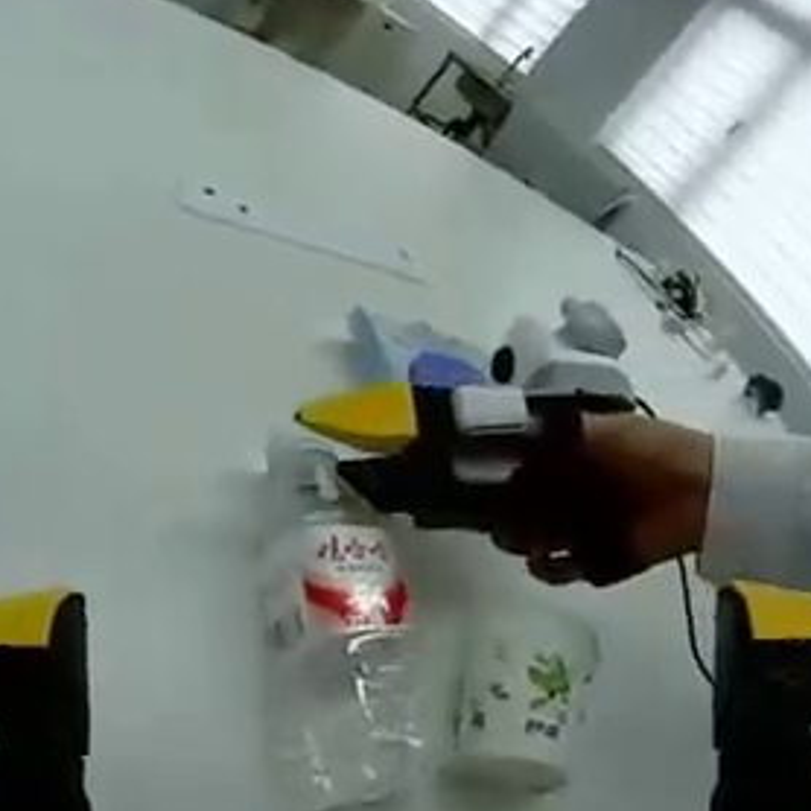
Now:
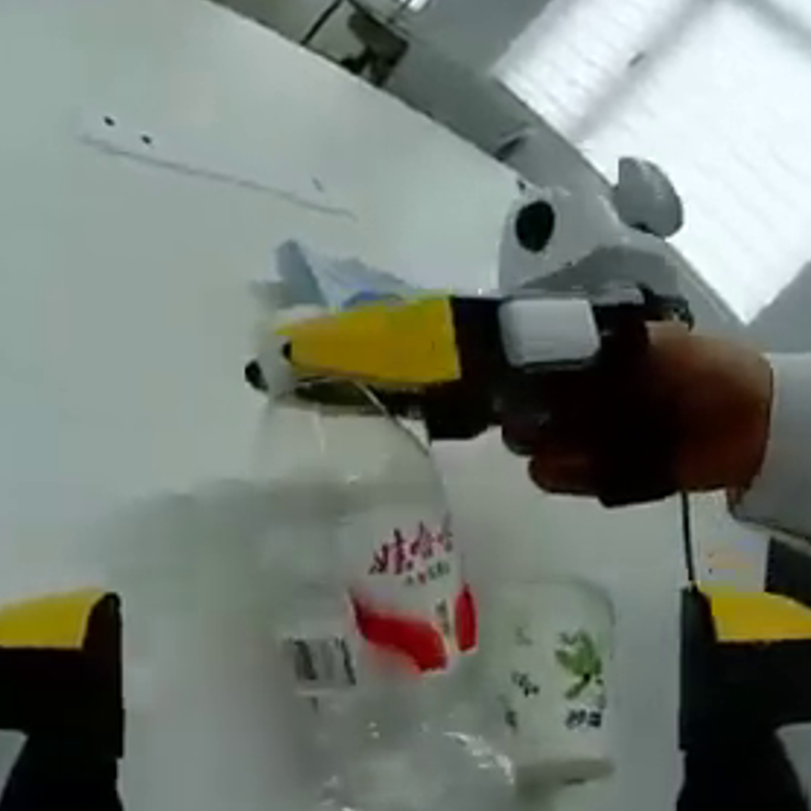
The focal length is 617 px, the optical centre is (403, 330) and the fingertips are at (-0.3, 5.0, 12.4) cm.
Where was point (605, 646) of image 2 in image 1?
[577, 671]
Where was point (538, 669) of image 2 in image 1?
[511, 681]
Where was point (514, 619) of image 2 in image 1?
[495, 638]
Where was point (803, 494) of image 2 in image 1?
[751, 558]
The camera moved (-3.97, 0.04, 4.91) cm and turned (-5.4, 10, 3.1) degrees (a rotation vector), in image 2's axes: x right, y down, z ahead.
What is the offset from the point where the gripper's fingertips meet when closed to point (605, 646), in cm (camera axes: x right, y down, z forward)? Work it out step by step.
Match in image 1: (577, 671)
Lens distortion: large, but it has little effect on this depth
Corrected for the turn = (577, 671) rotated by (5.4, -10, -3.1) degrees = (475, 582)
Parallax in x = 475 − 605 = -130 px
Pixels from centre = 475 − 403 = 72 px
Depth = (focal length × move right − pixels from centre × move ahead) / parallax = (617 × (-3.97) − 72 × 4.91) / (-130) = (-2449.49 − 353.52) / (-130) = -2803.01 / (-130) = 21.6 cm
Right of the camera ≈ 8.1 cm
Down from the camera ≈ 12.8 cm
Offset = (right, down, depth) − fingertips = (8.1, 12.8, 21.6) − (-0.3, 5.0, 12.4) = (8.4, 7.8, 9.2) cm
Would closing now pinch that exact spot? no
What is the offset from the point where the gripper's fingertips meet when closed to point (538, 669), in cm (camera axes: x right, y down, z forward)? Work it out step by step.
Match in image 1: (511, 681)
Lens distortion: large, but it has little effect on this depth
Corrected for the turn = (511, 681) rotated by (5.4, -10, -3.1) degrees = (416, 600)
Parallax in x = 416 − 538 = -122 px
Pixels from centre = 416 − 403 = 13 px
Depth = (focal length × move right − pixels from centre × move ahead) / parallax = (617 × (-3.97) − 13 × 4.91) / (-122) = (-2449.49 − 63.83) / (-122) = -2513.32 / (-122) = 20.6 cm
Right of the camera ≈ 5.2 cm
Down from the camera ≈ 12.9 cm
Offset = (right, down, depth) − fingertips = (5.2, 12.9, 20.6) − (-0.3, 5.0, 12.4) = (5.5, 7.9, 8.2) cm
Would closing now pinch that exact spot? no
